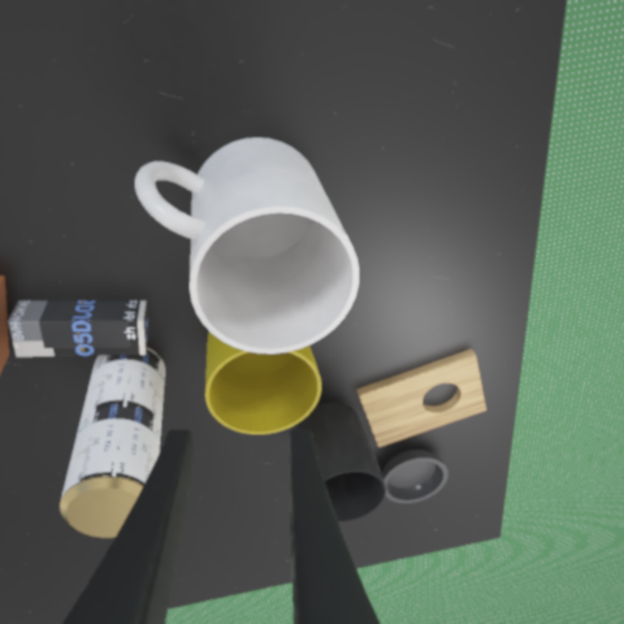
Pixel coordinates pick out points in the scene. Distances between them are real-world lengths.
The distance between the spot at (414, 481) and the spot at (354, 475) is 0.101m.
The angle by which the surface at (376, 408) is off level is 0°.
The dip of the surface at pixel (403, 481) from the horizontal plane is 2°.
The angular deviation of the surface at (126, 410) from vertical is 0°.
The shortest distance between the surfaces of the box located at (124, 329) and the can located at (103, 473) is 0.005m.
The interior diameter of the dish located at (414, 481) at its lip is 0.056m.
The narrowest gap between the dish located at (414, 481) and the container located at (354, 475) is 0.047m.
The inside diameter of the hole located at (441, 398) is 0.035m.
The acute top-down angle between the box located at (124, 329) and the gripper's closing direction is 4°.
